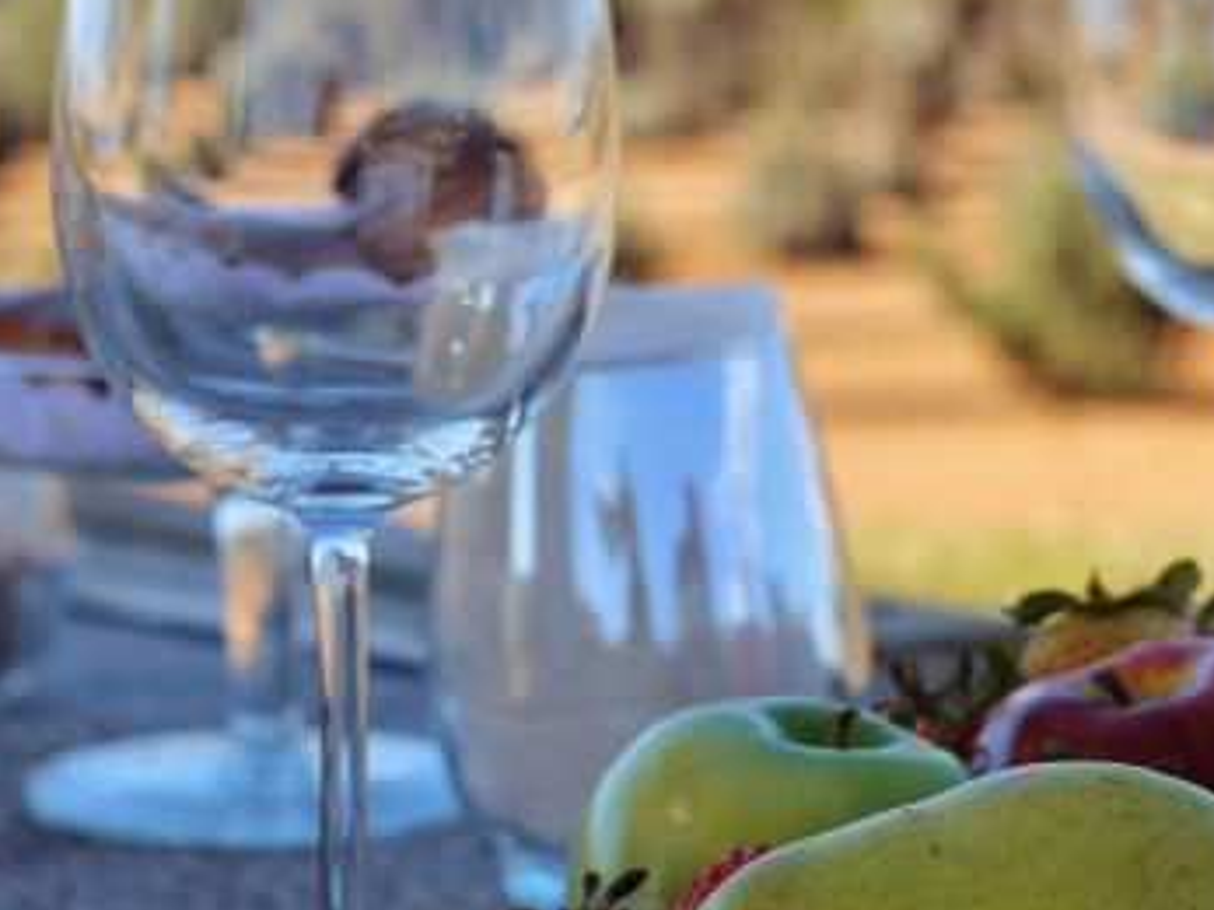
(1) What's the depth to the green apple at 746,785? A rough figure will do. Write numbers in words.
Solution: ninety-one centimetres
(2) What is the distance between the red apple at 1208,726 and the wine glass at 330,187, measured point to point? A rough figure will do. Write numbers in words.
Solution: seventeen centimetres
(3) From where this photo was taken, how far away is the red apple at 1208,726? A rough figure will do. Write numbers in words.
Solution: ninety-two centimetres
(4) closer one? the wine glass at 330,187 / pixel 736,635
Solution: the wine glass at 330,187
(5) Looking at this photo, what's the depth of pixel 348,299? A rough figure will do. Write numbers in words.
Solution: eighty-eight centimetres
(6) Need depth of pixel 1194,691 from the camera. A rough figure will do. Write numbers in words.
Solution: ninety-three centimetres
